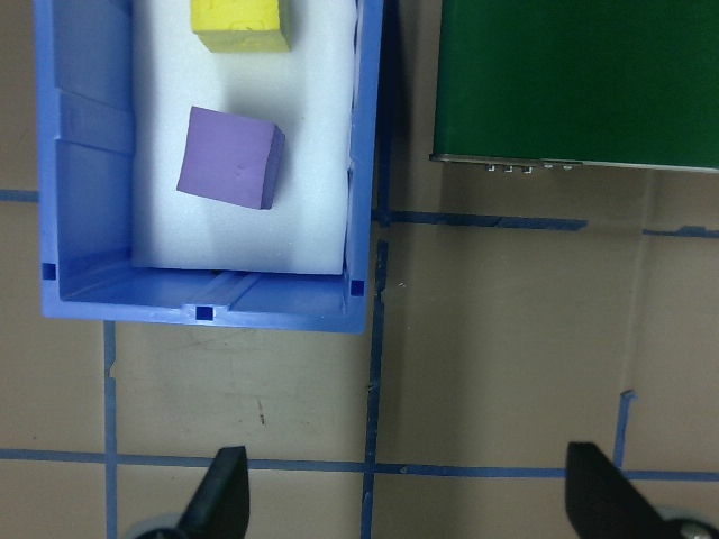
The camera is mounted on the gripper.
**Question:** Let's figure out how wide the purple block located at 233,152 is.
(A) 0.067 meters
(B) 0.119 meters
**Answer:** (A)

